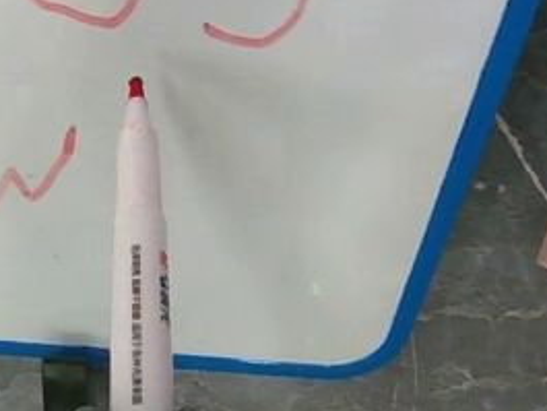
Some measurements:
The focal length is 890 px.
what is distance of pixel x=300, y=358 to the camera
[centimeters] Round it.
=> Around 26 centimeters
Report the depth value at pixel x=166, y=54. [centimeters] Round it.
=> Around 19 centimeters
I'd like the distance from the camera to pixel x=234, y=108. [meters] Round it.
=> Around 0.20 meters
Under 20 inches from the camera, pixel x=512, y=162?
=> Yes
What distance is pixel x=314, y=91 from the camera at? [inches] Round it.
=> Around 8 inches
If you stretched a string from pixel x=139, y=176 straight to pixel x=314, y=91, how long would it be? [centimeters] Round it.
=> Around 5 centimeters
